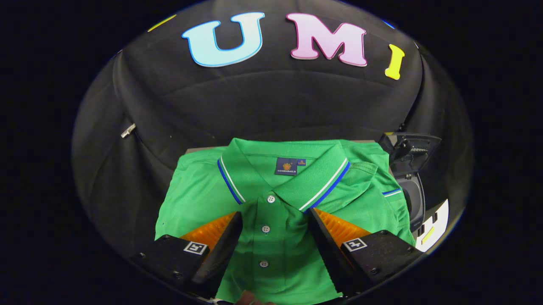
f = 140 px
Let me check the distance from the spot at pixel x=194, y=172 to the folded green polo shirt located at x=199, y=199. No need to be exact. Answer: roughly 58 mm
What's farther from the viewpoint: the spot at pixel x=283, y=115 or the collar located at x=326, y=182? Answer: the spot at pixel x=283, y=115
Estimate how far from the lens the small dark label located at x=286, y=166 is. No need to be exact. Answer: roughly 179 mm
how about the folded green polo shirt located at x=199, y=199, is it farther than 300 mm from the camera
True or false? Answer: false
How far from the camera would you say the spot at pixel x=327, y=188 is? No need to be exact. Answer: roughly 153 mm
Q: distance between the spot at pixel x=283, y=115 and the small dark label located at x=286, y=166? No need to be exact. Answer: roughly 556 mm
